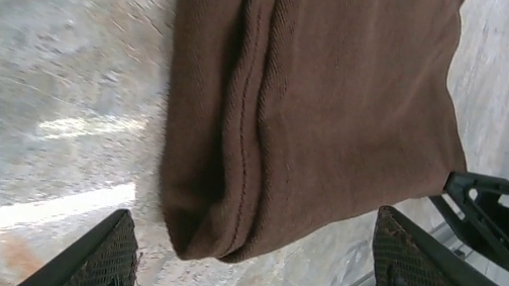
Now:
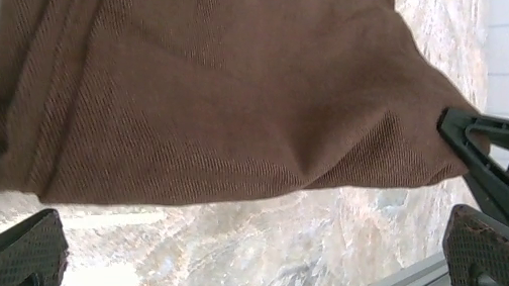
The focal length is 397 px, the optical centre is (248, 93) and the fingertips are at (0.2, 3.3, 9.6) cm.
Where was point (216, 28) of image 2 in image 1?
[342, 75]
